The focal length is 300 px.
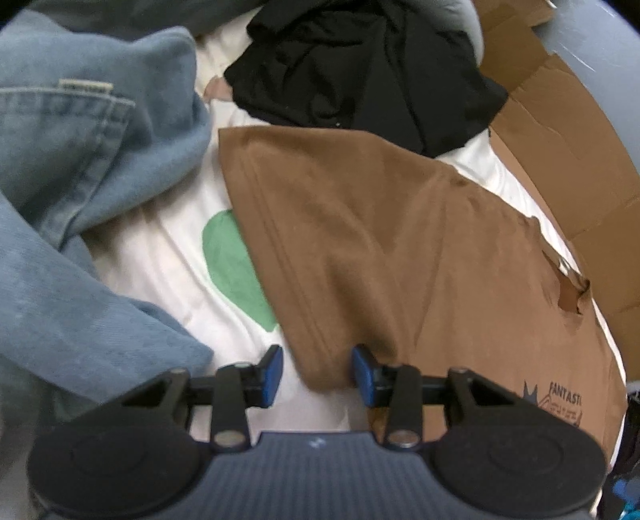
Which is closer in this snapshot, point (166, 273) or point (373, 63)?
point (166, 273)

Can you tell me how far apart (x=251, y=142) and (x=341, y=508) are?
20.7 cm

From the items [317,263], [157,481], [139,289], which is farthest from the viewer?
[317,263]

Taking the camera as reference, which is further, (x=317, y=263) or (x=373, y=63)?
(x=373, y=63)

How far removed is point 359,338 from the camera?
6.55 inches

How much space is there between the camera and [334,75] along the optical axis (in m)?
0.22

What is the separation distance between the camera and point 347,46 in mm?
225

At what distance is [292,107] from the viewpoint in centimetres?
22.3

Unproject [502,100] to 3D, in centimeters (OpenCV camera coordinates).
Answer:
(20.6, -19.7, 24.9)

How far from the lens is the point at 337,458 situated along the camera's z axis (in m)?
0.05

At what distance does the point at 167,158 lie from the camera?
146 millimetres

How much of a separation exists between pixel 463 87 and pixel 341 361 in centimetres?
28.1

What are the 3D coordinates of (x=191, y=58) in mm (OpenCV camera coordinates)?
(-78, -131, 134)

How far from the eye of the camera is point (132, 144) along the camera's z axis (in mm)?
129

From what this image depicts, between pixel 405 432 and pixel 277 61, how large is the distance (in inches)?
11.17

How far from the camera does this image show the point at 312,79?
0.23m

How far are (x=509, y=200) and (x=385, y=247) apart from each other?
0.24m

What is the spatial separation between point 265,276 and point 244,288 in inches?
0.55

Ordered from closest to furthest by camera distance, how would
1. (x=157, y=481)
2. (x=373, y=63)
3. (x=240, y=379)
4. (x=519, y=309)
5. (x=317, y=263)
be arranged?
(x=157, y=481)
(x=240, y=379)
(x=317, y=263)
(x=373, y=63)
(x=519, y=309)

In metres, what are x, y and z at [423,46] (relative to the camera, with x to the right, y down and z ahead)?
(0.102, -0.226, 0.220)

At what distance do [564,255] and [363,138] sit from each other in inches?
15.59

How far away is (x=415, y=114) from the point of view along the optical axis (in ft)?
0.76

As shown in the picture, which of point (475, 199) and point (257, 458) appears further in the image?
point (475, 199)
